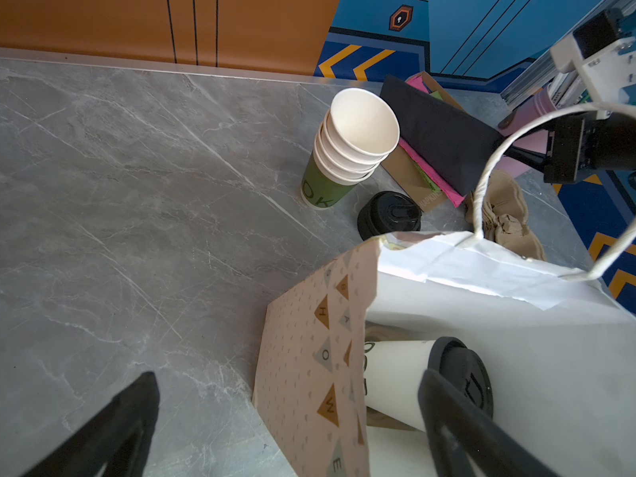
[INFO] 3D distance between the surface at (422,386) and the surface at (481,340): 24.2 cm
[INFO] 3D distance between the surface at (568,289) and the surface at (607,40): 26.1 cm
[INFO] 3D distance between the surface at (564,44) and the surface at (20,126): 66.0 cm
[INFO] distance camera to the surface at (481,340): 29.8 cm
[INFO] the surface at (568,289) z-depth: 19.1 cm
